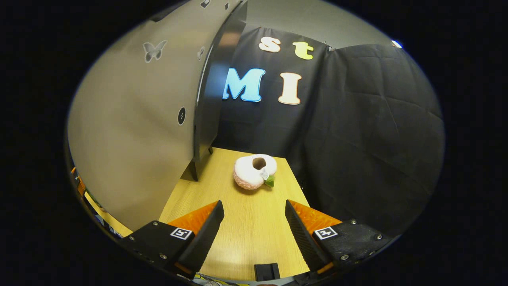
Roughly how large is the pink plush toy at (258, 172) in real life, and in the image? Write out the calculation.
Physical size ≈ 16.6 cm
Opposite edges: (233, 172), (276, 172)
Size in the image = 276 − 233 = 43 px
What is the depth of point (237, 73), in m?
0.754
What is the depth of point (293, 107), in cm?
82.4
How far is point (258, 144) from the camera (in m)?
0.852
